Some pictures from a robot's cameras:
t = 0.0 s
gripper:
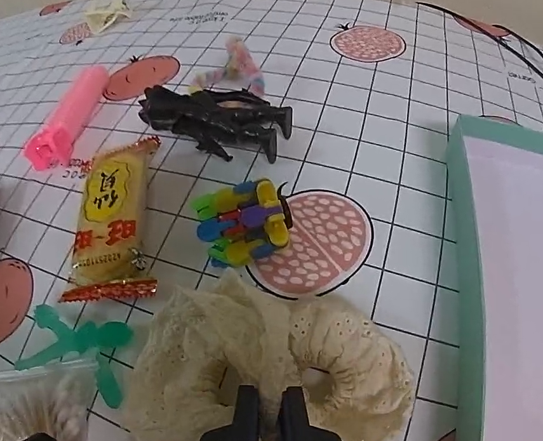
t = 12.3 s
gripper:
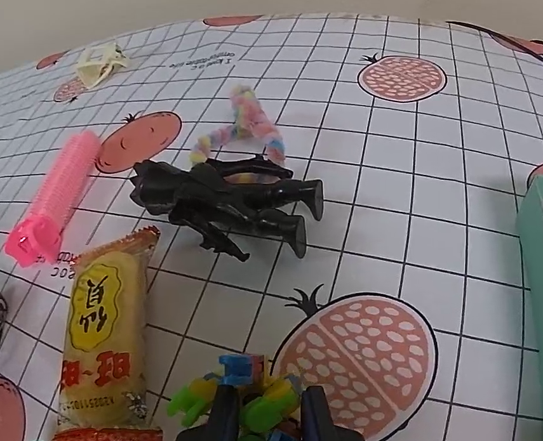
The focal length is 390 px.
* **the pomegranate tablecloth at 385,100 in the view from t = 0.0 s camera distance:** 0.269 m
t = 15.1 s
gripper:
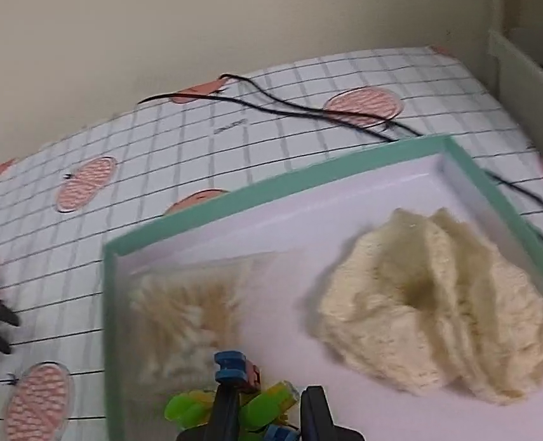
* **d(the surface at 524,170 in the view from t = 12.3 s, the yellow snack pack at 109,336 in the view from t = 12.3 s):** 0.231 m
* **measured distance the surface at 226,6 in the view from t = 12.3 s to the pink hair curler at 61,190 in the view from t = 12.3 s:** 0.321 m
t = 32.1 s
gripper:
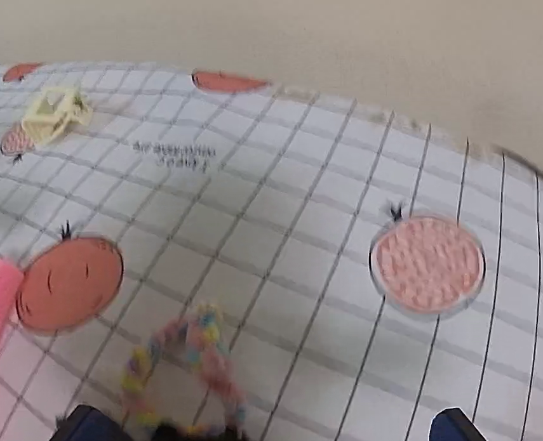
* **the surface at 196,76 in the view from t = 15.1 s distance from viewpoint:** 0.451 m
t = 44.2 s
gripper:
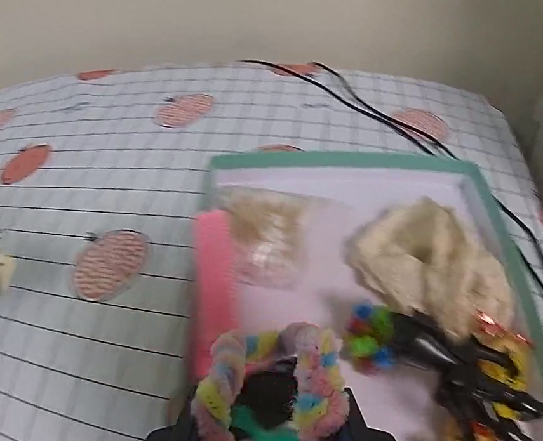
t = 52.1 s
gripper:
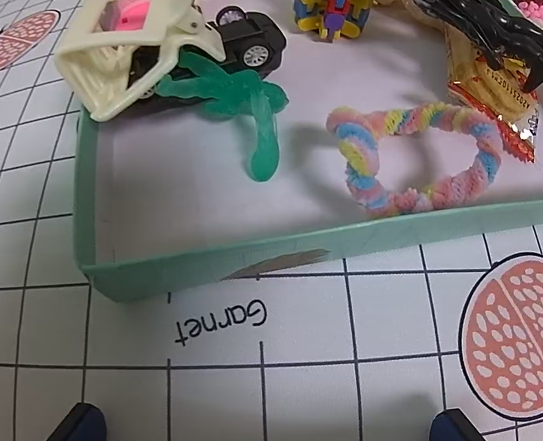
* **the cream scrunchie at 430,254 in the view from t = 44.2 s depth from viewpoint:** 0.242 m
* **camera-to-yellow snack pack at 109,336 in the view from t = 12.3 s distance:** 0.142 m
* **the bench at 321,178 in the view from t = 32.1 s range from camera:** 0.236 m
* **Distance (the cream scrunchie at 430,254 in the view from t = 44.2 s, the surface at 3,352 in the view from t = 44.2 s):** 0.322 m
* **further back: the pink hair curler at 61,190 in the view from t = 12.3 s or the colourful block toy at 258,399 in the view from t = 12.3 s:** the pink hair curler
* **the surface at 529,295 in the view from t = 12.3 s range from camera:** 0.147 m
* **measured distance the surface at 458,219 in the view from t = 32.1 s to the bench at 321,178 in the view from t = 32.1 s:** 0.086 m
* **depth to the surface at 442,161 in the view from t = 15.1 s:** 0.245 m
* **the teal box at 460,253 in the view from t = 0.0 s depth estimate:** 0.187 m
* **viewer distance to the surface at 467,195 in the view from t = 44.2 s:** 0.325 m
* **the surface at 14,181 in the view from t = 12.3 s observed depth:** 0.289 m
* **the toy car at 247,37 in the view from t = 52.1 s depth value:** 0.144 m
